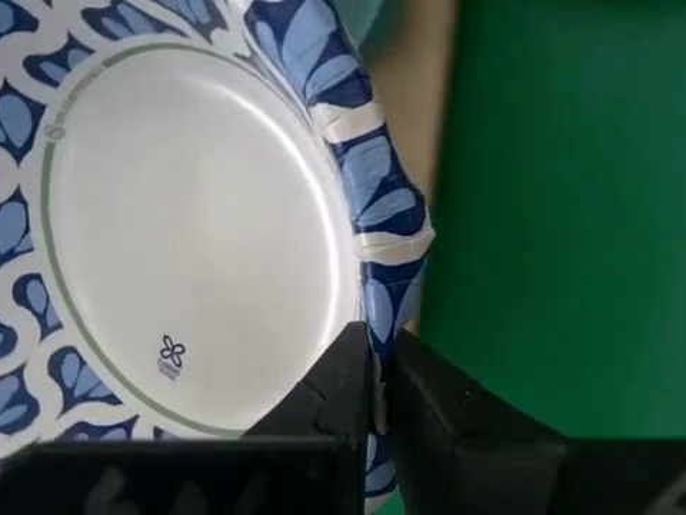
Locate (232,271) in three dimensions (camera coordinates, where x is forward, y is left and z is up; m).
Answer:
(0.147, 0.035, -0.004)

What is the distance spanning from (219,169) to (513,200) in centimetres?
23.2

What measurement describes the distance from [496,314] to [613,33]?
188 millimetres

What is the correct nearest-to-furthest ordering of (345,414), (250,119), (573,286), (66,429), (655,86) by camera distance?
1. (345,414)
2. (250,119)
3. (66,429)
4. (655,86)
5. (573,286)

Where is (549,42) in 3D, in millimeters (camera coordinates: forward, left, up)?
(289, -128, 134)

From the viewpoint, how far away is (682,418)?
0.942 ft

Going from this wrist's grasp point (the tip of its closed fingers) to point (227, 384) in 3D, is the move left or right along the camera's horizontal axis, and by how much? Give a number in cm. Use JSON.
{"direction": "left", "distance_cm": 4.6}

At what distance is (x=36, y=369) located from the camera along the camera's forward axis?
0.512ft

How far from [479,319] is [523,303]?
3.4 centimetres

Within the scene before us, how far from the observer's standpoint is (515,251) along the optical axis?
0.321 meters

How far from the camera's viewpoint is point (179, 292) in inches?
6.13

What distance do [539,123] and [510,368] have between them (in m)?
0.170

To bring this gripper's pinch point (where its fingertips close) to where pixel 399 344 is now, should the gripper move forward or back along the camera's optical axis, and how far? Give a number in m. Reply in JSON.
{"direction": "back", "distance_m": 0.019}

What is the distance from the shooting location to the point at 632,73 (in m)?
0.271

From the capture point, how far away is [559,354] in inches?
12.49

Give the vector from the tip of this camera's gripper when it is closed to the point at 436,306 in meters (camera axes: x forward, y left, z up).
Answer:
(0.248, -0.064, -0.018)

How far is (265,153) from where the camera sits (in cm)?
13.3

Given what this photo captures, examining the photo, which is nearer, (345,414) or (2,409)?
(345,414)

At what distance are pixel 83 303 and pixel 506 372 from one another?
0.283 m

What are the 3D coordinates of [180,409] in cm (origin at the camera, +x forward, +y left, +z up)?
(15.8, 5.6, -5.3)

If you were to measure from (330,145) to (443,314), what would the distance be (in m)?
0.285

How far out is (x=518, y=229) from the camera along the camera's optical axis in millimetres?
318

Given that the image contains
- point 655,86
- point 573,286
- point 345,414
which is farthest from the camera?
point 573,286

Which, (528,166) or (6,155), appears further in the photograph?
(528,166)

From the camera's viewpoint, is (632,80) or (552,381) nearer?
(632,80)

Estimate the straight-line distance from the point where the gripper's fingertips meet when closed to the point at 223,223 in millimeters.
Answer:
65

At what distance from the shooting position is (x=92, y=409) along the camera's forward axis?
15.8 cm
